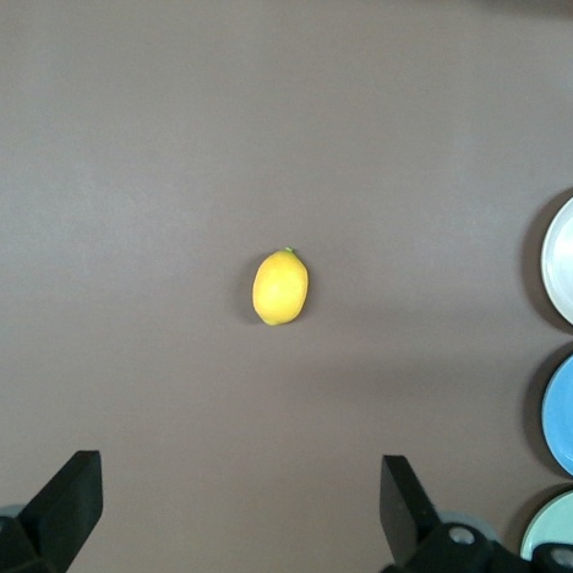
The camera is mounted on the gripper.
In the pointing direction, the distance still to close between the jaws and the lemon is 376 mm.
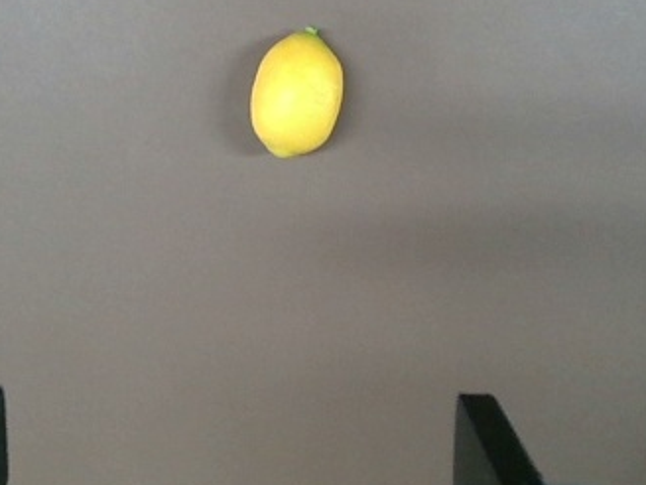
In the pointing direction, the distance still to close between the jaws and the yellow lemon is 357 mm.
